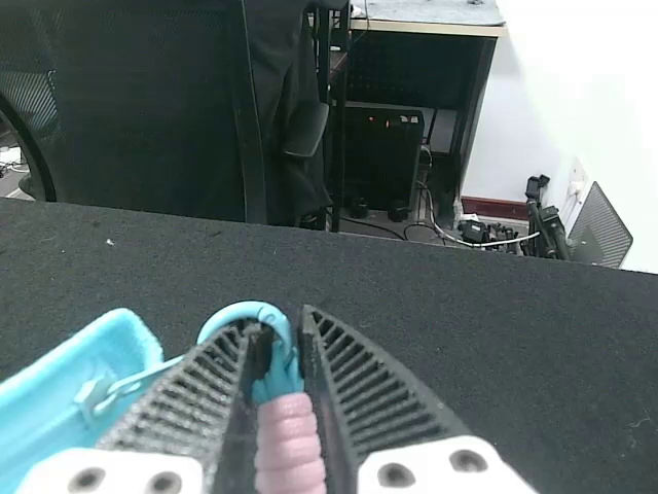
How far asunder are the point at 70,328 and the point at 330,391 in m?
0.27

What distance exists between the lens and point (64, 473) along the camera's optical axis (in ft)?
0.24

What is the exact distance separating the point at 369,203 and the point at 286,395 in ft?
4.36

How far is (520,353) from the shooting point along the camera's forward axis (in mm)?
285

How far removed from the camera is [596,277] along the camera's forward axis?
33.0 cm

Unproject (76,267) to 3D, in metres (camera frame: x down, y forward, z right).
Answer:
(0.018, 0.355, -0.187)

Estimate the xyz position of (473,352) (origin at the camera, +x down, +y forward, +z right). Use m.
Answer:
(0.067, 0.286, 0.092)

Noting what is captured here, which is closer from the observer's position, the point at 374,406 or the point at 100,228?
the point at 374,406

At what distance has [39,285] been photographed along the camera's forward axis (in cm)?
34.2

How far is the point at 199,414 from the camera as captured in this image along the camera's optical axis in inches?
3.62

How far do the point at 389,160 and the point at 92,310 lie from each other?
3.677ft

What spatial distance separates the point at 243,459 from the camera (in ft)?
0.32

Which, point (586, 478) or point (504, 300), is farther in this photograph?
point (504, 300)

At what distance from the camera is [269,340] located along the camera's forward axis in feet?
0.41

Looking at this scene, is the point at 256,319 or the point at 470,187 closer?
the point at 256,319

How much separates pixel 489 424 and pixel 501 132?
1255 millimetres

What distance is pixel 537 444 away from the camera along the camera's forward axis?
0.797ft

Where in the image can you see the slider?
(95, 393)
